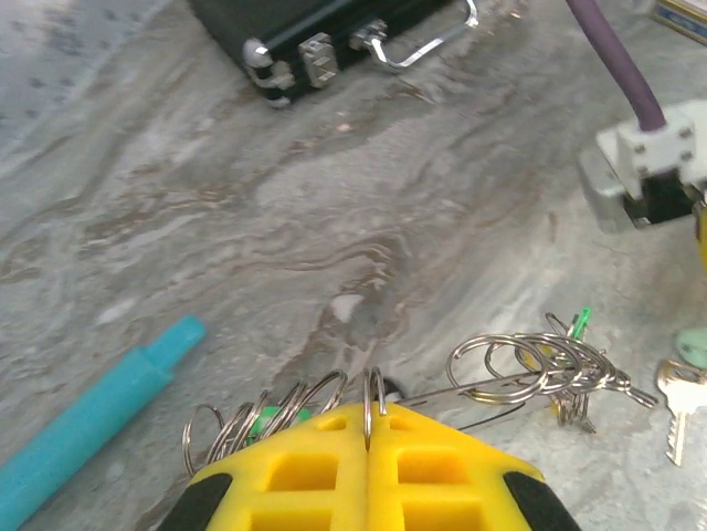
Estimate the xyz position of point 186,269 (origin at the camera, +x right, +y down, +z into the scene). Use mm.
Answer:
(-132, 2, 331)

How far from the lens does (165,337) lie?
278 millimetres

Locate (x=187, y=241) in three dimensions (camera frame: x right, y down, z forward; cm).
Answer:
(-13.6, -1.9, 34.3)

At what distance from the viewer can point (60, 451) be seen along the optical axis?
25.4cm

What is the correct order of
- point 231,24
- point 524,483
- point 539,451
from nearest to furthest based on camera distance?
point 524,483, point 539,451, point 231,24

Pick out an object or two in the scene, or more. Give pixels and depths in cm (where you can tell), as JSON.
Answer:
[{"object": "keyring", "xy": [550, 362]}, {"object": "green tag", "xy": [580, 322], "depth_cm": 25.5}]

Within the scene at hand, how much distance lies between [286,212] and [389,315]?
0.119 meters

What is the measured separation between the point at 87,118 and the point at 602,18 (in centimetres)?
47.4

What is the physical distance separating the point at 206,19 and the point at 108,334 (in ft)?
0.981

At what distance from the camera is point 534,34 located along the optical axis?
1.218 feet

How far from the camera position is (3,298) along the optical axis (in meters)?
0.356

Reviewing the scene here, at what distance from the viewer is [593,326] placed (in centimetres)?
25.4

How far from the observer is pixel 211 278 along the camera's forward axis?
1.060ft

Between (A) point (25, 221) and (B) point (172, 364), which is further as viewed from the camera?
(A) point (25, 221)

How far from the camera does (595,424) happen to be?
232mm

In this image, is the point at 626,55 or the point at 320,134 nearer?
the point at 626,55

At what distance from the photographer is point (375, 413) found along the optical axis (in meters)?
0.084

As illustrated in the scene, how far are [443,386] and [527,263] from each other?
9.6 centimetres
